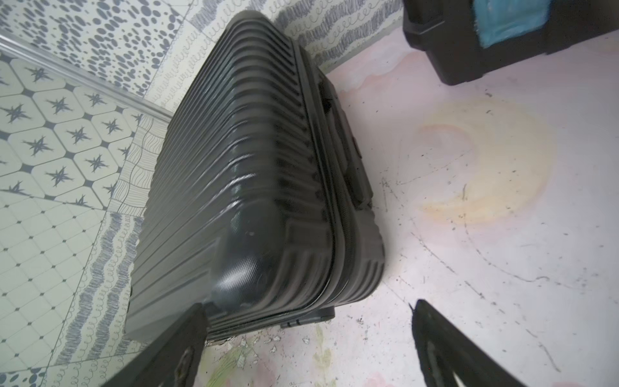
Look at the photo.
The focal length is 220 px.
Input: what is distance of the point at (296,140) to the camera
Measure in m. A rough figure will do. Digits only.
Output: 0.22
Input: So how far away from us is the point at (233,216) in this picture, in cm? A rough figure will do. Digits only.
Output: 17
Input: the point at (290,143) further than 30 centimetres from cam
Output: nope
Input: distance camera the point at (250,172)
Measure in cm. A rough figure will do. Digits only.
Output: 18
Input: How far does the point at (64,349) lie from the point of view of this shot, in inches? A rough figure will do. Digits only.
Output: 21
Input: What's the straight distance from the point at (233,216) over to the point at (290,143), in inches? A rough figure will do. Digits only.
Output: 3
